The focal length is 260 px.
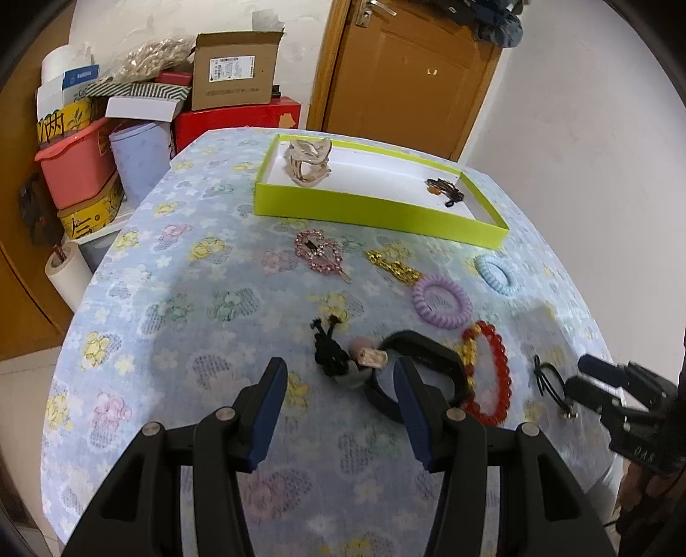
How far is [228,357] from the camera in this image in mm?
140

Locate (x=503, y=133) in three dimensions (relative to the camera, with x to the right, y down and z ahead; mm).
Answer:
(873, -861, 1010)

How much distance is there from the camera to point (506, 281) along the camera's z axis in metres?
0.244

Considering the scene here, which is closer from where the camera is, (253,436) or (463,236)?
(253,436)

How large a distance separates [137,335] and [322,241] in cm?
16.1

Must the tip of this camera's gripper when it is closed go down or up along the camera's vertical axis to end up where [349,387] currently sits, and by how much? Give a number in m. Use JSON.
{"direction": "down", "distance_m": 0.018}

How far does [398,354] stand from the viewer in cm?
16.4

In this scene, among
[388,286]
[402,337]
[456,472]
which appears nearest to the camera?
[456,472]

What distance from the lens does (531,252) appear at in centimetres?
30.8

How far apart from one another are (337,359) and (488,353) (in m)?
0.123

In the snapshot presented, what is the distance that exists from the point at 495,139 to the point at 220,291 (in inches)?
61.08

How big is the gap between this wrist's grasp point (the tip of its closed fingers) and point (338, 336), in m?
0.034

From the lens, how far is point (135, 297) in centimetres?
14.8

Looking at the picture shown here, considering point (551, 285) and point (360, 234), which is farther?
point (551, 285)

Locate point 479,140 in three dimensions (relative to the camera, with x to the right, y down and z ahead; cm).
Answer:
(80.6, -88.5, 117.3)

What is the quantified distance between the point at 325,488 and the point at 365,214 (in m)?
0.217

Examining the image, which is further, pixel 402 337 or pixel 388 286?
pixel 388 286

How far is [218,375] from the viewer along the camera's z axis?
132 millimetres

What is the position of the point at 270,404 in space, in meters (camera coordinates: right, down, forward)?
(-0.025, 0.041, 0.090)

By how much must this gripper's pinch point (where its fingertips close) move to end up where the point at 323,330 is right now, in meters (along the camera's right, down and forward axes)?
(-0.009, -0.012, 0.034)

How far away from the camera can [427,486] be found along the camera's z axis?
111 millimetres

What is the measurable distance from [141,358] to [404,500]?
17.1 centimetres

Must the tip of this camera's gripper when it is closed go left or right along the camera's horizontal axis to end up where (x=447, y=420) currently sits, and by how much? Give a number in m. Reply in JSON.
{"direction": "right", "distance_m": 0.034}

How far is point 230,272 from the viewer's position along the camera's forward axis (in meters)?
0.180

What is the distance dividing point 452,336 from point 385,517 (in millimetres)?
133

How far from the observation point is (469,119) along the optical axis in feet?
3.470

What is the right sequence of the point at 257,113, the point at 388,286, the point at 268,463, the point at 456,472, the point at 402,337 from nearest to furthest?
the point at 456,472
the point at 268,463
the point at 402,337
the point at 388,286
the point at 257,113
